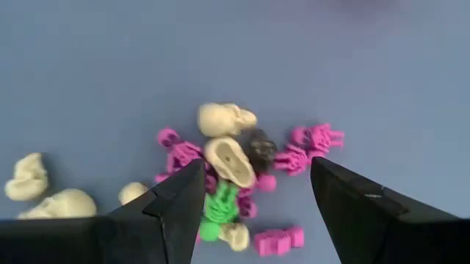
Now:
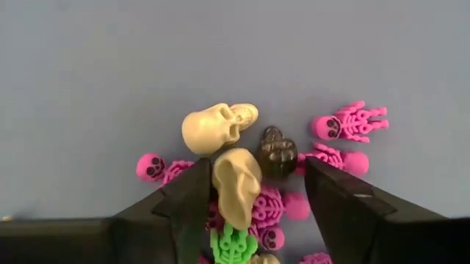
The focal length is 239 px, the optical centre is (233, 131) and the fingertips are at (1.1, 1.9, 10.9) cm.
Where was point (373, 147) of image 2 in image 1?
[330, 157]
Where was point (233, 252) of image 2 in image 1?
[220, 211]
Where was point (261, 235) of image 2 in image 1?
[240, 203]
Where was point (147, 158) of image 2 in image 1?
[166, 131]
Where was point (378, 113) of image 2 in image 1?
[338, 135]
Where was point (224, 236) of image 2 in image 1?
[216, 197]
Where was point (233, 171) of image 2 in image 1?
[230, 152]
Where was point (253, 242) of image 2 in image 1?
[235, 207]
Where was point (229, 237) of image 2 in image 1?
[219, 200]
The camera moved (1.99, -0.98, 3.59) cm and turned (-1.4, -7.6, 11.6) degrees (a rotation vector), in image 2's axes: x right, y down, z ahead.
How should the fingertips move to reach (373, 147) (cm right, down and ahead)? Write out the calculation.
In image 1: (330, 157)
Lens distortion: small
Corrected for the turn = (330, 157) rotated by (1.4, 7.6, -11.6) degrees = (372, 128)
Shift in y = 128 − 147 = -19 px
Pixels from centre = 128 − 131 = -3 px
Depth = (focal length × move down − pixels from centre × move ahead) / shift = (239 × (-0.98) − (-3) × 3.59) / (-19) = (-234.22 − (-10.77)) / (-19) = -223.45 / (-19) = 11.8 cm
Right of the camera = (x − centre x) × depth / focal length = (373 − 233) × 11.8 / 239 = 6.9 cm
Down from the camera = (y − centre y) × depth / focal length = (147 − 131) × 11.8 / 239 = 0.8 cm
Offset = (right, down, depth) − fingertips = (6.9, 0.8, 11.8) − (1.1, 1.9, 10.9) = (5.8, -1.1, 0.9) cm
If I closed now, would that point be between the fingertips? no
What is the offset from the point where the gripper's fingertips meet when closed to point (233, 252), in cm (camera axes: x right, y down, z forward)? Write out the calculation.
In image 1: (220, 211)
Lens distortion: small
Corrected for the turn = (220, 211) rotated by (1.4, 7.6, -11.6) degrees = (267, 203)
Shift in y = 203 − 252 = -49 px
Pixels from centre = 203 − 131 = 72 px
Depth = (focal length × move down − pixels from centre × move ahead) / shift = (239 × (-0.98) − 72 × 3.59) / (-49) = (-234.22 − 258.48) / (-49) = -492.7 / (-49) = 10.1 cm
Right of the camera = (x − centre x) × depth / focal length = (233 − 233) × 10.1 / 239 = 0.0 cm
Down from the camera = (y − centre y) × depth / focal length = (252 − 131) × 10.1 / 239 = 5.1 cm
Offset = (right, down, depth) − fingertips = (0.0, 5.1, 10.1) − (1.1, 1.9, 10.9) = (-1.1, 3.2, -0.8) cm
If I closed now, would that point be between the fingertips? no
